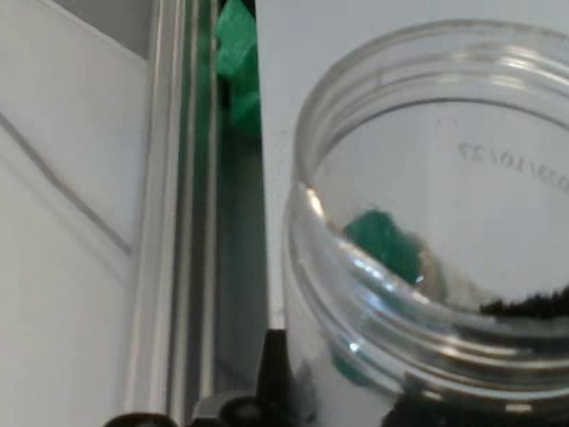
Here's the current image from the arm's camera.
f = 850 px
Depth reading at the surface at (138, 157)?
A) 42.0 centimetres
B) 85.0 centimetres
B
Find the depth of the surface at (33, 423).
A) 41.0 centimetres
B) 96.3 centimetres
C) 62.8 centimetres
D) 26.8 centimetres
C
the surface at (29, 256) vs the surface at (21, 45), which is further away
A) the surface at (21, 45)
B) the surface at (29, 256)
A
What is the depth value of the surface at (288, 23)?
A) 136.1 centimetres
B) 258.5 centimetres
C) 71.6 centimetres
D) 37.7 centimetres
C
